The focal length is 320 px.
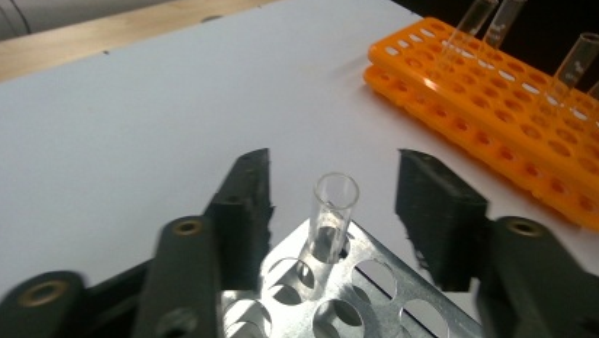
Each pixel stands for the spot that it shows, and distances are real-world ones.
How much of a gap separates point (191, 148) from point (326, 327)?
0.183 metres

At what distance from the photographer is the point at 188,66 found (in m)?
0.317

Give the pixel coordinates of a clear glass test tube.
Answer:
[332, 216]

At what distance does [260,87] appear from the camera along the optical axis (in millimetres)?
311

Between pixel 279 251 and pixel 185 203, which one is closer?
pixel 279 251

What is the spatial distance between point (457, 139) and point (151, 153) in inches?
10.03

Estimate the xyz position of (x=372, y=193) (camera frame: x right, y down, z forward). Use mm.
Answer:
(58, 19, 248)

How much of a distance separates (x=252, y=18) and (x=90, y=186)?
283 millimetres

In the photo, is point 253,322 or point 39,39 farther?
point 39,39

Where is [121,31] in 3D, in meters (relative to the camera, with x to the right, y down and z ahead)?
(-0.211, -0.164, 0.374)

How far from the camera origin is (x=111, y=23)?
380 mm

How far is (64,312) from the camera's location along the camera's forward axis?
0.166ft

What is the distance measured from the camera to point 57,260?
0.604 feet

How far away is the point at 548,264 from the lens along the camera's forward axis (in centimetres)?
6.1

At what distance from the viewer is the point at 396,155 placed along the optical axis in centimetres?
27.7

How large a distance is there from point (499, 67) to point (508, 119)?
76mm

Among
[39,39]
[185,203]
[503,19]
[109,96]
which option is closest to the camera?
[185,203]

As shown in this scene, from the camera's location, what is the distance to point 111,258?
0.189 meters
